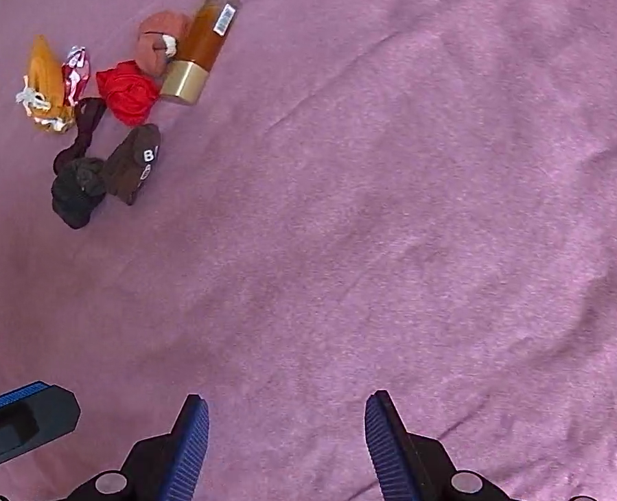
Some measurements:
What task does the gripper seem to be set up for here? Picking up or sorting small items
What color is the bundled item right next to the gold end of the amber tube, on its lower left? Red
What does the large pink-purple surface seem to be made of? Woven fabric or cloth
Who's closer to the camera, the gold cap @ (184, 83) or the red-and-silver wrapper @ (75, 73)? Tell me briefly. Going with the gold cap.
